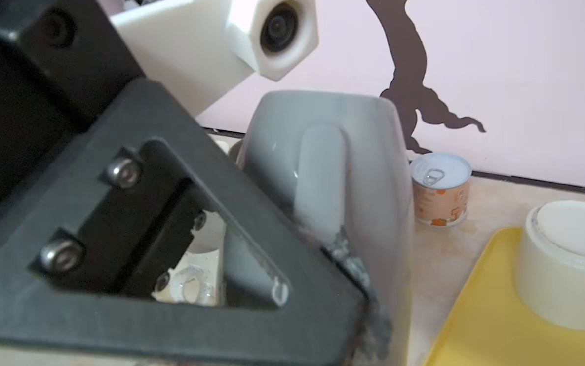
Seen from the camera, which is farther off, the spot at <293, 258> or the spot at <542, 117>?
The spot at <542, 117> is further away.

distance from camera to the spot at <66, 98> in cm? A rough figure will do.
Estimated at 8 centimeters.

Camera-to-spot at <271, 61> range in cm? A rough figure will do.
The depth is 13 centimeters.

